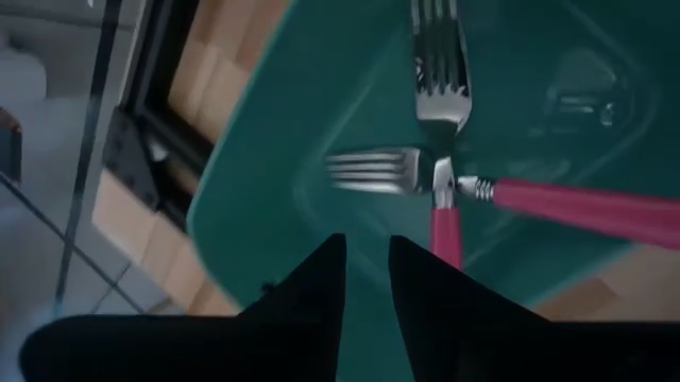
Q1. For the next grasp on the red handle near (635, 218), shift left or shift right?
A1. Relative to my fingers, the red handle near (635, 218) is on my right.

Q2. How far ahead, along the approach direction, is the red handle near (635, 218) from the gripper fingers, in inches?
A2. The forward offset of the red handle near (635, 218) from the gripper's fingertips along the tool axis is 0.3 inches.

